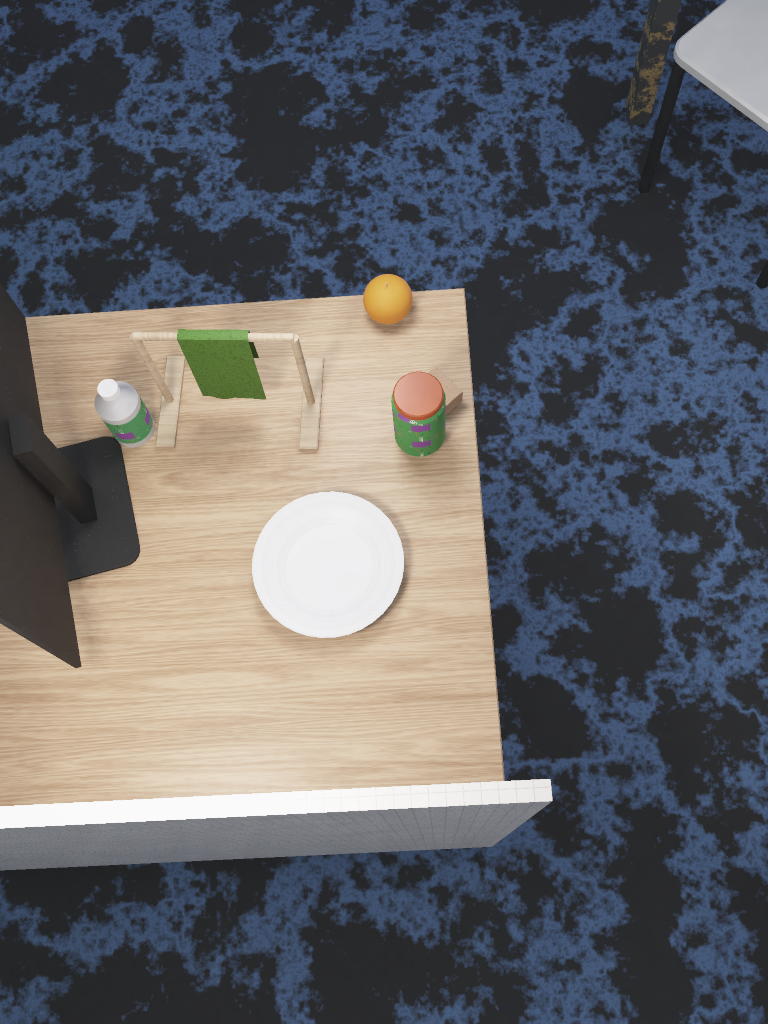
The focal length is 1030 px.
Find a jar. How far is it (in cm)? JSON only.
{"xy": [419, 413], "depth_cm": 147.1}
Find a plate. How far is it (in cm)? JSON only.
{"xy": [328, 564], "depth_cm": 154.9}
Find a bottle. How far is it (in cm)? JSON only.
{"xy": [124, 413], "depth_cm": 154.0}
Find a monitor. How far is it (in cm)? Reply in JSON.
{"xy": [32, 512], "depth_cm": 135.4}
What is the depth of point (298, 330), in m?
1.692
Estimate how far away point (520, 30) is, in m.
2.774
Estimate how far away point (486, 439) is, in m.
2.375
